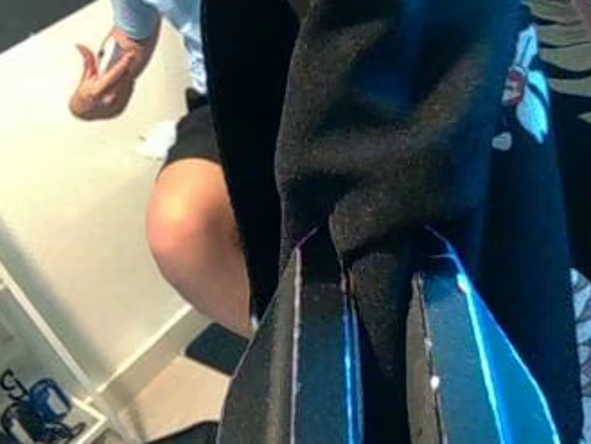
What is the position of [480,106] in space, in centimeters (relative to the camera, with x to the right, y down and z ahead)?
(2.5, -1.6, 9.9)

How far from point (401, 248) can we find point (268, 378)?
25 millimetres

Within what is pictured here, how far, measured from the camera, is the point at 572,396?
11.0cm

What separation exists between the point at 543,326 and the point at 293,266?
0.155 ft

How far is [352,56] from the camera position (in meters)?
0.100

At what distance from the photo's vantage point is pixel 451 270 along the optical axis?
3.32 inches

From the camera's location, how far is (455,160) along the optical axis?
0.093 m

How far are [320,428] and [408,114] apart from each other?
46 mm

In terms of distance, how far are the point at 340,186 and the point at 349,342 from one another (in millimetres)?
25

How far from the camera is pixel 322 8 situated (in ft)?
0.343

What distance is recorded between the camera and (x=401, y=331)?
3.31 inches

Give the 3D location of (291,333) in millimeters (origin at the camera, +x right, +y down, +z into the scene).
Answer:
(0, 12, 78)

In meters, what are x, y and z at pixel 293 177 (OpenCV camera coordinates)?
(0.000, -0.006, 0.101)

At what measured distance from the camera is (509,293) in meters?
0.115

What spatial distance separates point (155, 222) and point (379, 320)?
2.950 feet

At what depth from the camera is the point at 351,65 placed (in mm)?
100

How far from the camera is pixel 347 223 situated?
0.094 metres
